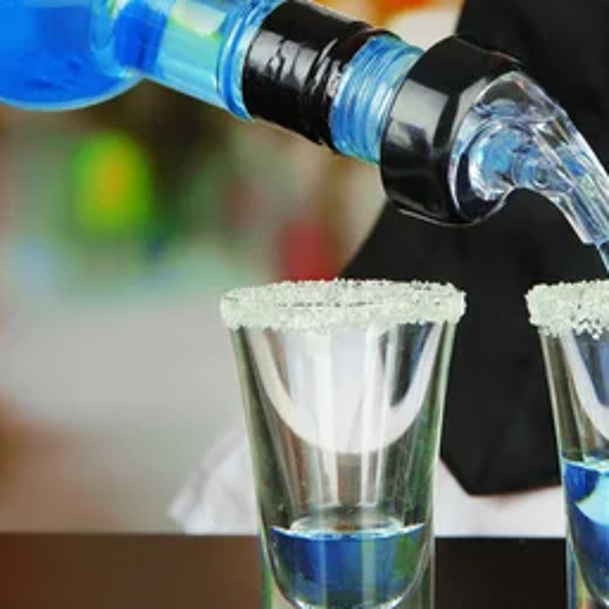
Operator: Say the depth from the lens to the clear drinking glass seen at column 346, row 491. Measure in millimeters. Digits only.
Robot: 636
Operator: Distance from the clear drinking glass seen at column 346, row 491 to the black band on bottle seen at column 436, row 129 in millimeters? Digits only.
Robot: 77
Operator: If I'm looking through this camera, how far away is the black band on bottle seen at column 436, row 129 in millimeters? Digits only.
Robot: 620
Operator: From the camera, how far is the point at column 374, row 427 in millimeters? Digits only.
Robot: 635
